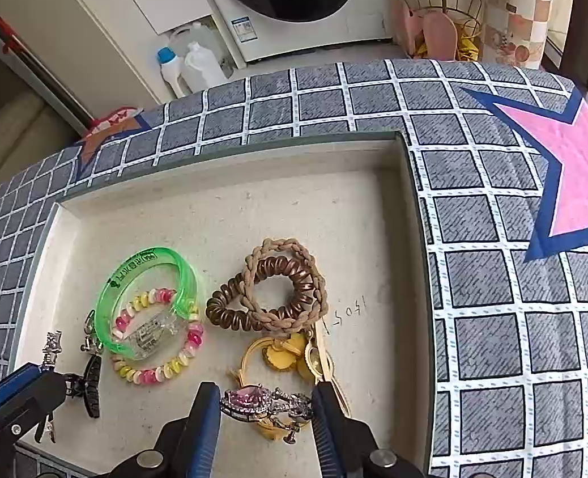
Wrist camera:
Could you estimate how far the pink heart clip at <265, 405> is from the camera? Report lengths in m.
approx. 0.123 m
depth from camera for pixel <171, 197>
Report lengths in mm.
approx. 261 mm
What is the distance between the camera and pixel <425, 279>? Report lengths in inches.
approx. 6.1 in
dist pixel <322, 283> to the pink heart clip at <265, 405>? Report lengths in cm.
approx. 7.4 cm
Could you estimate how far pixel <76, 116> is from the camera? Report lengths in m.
approx. 1.048 m
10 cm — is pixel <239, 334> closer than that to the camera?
no
